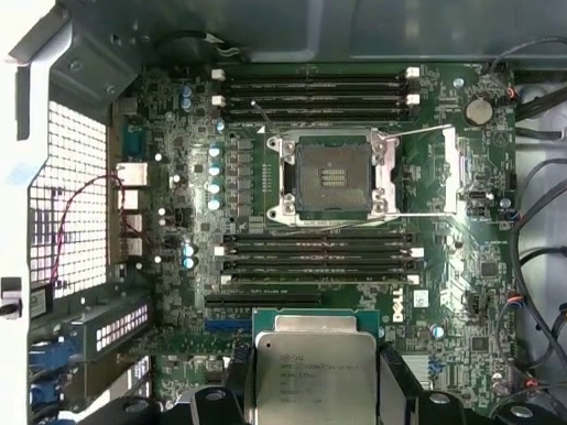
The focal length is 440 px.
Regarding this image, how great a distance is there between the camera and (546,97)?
13.50 inches

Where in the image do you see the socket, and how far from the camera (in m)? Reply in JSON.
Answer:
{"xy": [330, 174], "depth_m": 0.341}

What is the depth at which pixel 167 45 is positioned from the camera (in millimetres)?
310

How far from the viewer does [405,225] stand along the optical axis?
1.113ft

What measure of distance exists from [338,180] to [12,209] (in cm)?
21.9

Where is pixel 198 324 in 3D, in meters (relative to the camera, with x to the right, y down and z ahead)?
(-0.067, 0.088, 0.345)

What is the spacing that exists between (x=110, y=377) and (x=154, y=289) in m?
0.09

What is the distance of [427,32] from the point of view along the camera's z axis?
11.40 inches

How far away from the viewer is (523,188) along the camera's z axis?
0.35 meters

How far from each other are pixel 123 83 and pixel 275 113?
0.11m

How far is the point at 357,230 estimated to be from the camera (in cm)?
33.9

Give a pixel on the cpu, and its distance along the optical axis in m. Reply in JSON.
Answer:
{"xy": [313, 387], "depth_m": 0.152}

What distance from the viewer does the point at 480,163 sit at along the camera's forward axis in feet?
1.10

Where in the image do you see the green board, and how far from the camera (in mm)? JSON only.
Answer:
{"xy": [473, 271], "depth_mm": 336}

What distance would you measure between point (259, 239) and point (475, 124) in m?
0.19

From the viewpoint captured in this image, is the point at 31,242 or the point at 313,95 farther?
the point at 313,95

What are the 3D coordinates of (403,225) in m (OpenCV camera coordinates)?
(0.094, 0.010, 0.339)

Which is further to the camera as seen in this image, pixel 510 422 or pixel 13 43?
pixel 13 43

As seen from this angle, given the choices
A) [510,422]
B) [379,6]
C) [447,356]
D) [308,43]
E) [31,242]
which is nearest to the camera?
[510,422]

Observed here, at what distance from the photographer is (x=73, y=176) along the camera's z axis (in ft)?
0.88
